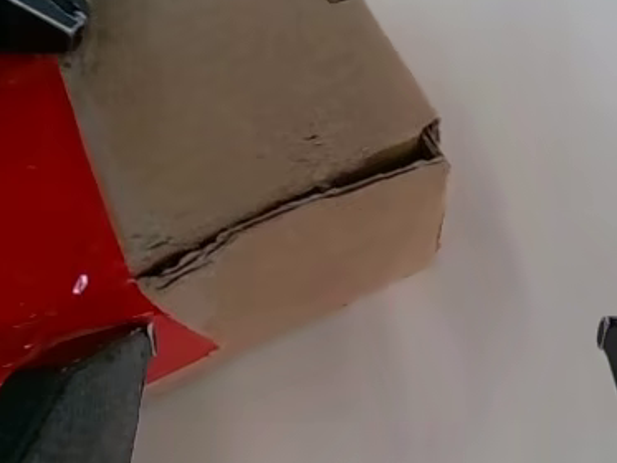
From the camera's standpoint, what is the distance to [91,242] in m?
0.095

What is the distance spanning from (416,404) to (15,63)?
0.091m

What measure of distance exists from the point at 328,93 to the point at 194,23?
0.025 meters

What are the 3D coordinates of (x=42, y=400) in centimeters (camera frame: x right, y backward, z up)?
(-2.8, -7.0, -1.8)

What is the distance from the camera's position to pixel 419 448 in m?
0.122

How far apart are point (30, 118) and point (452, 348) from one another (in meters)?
0.085

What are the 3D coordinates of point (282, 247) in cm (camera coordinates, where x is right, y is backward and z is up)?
(-0.4, -10.3, -0.3)

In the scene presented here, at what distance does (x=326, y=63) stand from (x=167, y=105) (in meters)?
0.025

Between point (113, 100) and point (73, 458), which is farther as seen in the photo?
point (113, 100)

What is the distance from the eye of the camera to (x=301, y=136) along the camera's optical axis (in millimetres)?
98

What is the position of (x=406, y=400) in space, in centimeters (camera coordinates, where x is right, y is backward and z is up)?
(1.9, -12.6, -3.4)

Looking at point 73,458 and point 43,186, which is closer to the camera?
point 73,458

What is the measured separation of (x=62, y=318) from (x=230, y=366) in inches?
1.86

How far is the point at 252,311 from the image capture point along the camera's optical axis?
115 mm

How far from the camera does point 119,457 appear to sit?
0.084 metres

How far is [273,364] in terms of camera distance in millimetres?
133

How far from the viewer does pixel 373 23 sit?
0.103m

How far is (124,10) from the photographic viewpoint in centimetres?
10.9

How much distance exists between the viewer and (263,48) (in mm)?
104
